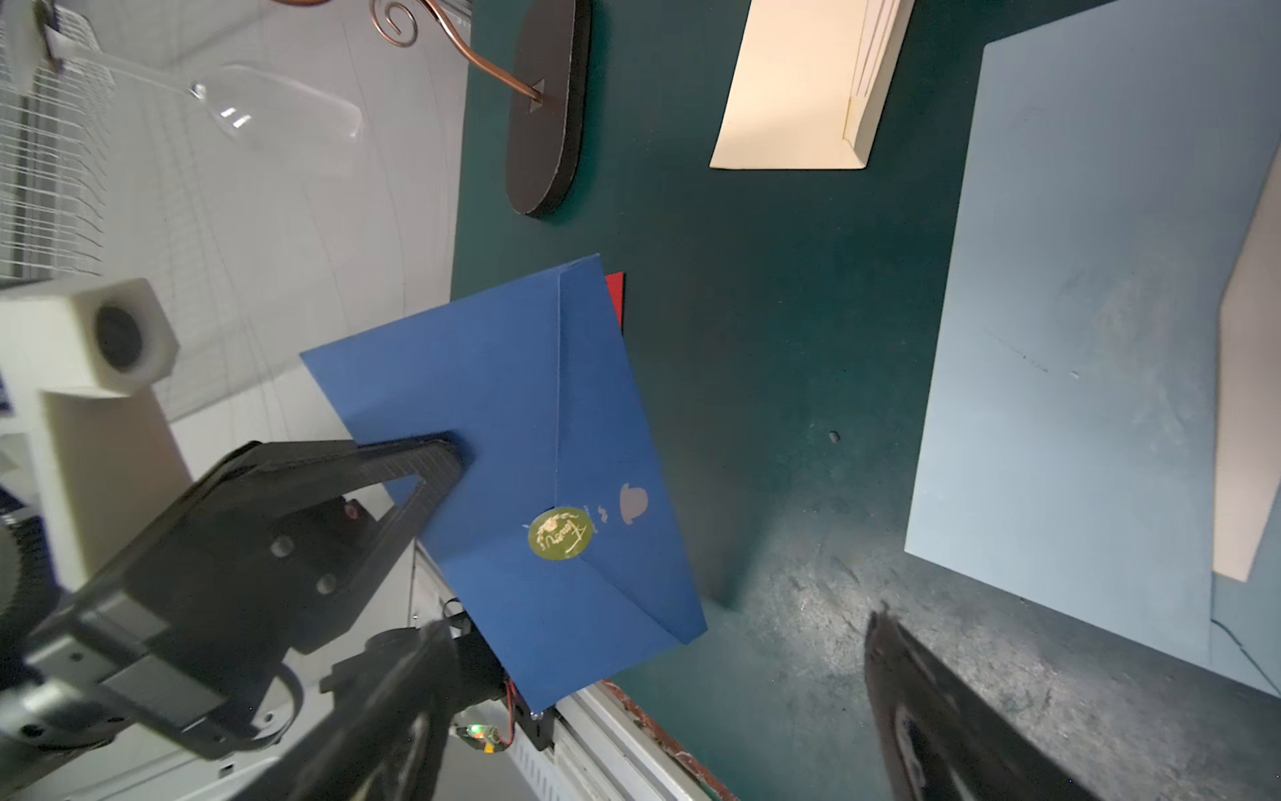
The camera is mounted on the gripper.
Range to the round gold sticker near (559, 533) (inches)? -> 9.0 inches
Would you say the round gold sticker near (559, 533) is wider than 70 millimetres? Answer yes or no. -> No
